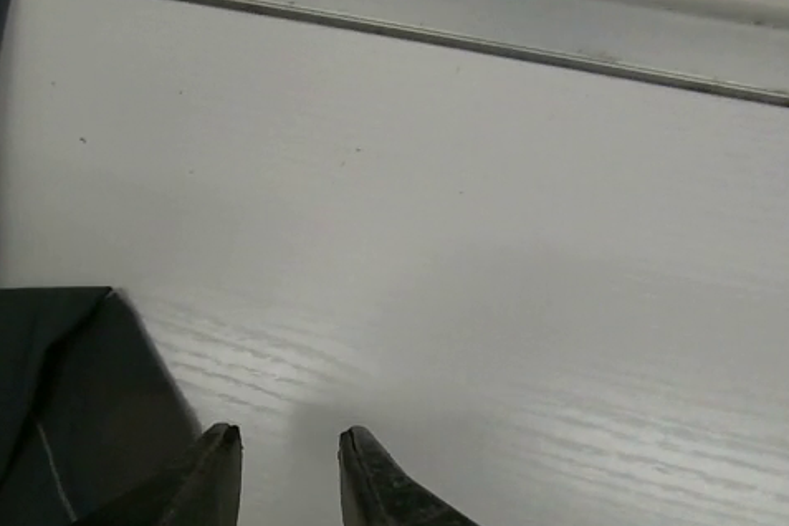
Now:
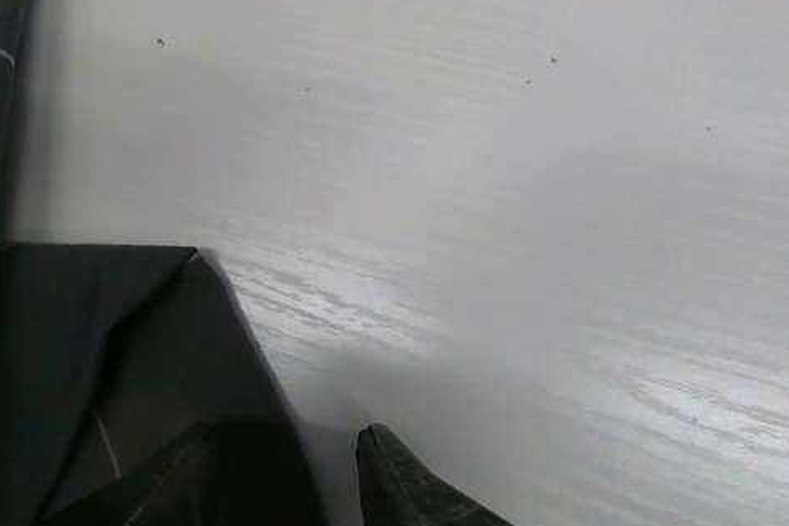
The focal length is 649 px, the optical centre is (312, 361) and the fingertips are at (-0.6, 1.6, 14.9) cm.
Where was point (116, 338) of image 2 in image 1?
[51, 358]
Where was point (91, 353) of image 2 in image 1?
[31, 371]
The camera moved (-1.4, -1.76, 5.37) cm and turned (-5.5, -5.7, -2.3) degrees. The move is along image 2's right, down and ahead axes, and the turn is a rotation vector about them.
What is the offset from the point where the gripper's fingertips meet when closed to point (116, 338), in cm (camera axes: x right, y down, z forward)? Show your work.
In image 1: (51, 358)
Lens distortion: small
Without the rotation = (51, 358) rotated by (5.5, 5.7, 2.3) degrees = (124, 288)
Shift in y = 288 − 338 = -50 px
Pixels from centre = 288 − 361 = -73 px
Depth = (focal length × move down − pixels from centre × move ahead) / shift = (649 × (-1.76) − (-73) × 5.37) / (-50) = (-1142.24 − (-392.01)) / (-50) = -750.23 / (-50) = 15.0 cm
Right of the camera = (x − centre x) × depth / focal length = (116 − 312) × 15.0 / 649 = -4.5 cm
Down from the camera = (y − centre y) × depth / focal length = (338 − 361) × 15.0 / 649 = -0.5 cm
Offset = (right, down, depth) − fingertips = (-4.5, -0.5, 15.0) − (-0.6, 1.6, 14.9) = (-3.9, -2.1, 0.1) cm
Would the fingertips close on that exact spot? no
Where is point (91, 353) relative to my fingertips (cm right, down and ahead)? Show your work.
In image 1: (31, 371)
Lens distortion: small
Without the rotation = (31, 371) rotated by (5.5, 5.7, 2.3) degrees = (105, 300)
Shift in y = 300 − 353 = -53 px
Pixels from centre = 300 − 361 = -61 px
Depth = (focal length × move down − pixels from centre × move ahead) / shift = (649 × (-1.76) − (-61) × 5.37) / (-53) = (-1142.24 − (-327.57)) / (-53) = -814.67 / (-53) = 15.4 cm
Right of the camera = (x − centre x) × depth / focal length = (91 − 312) × 15.4 / 649 = -5.2 cm
Down from the camera = (y − centre y) × depth / focal length = (353 − 361) × 15.4 / 649 = -0.2 cm
Offset = (right, down, depth) − fingertips = (-5.2, -0.2, 15.4) − (-0.6, 1.6, 14.9) = (-4.6, -1.8, 0.5) cm
Would the fingertips close on that exact spot? no
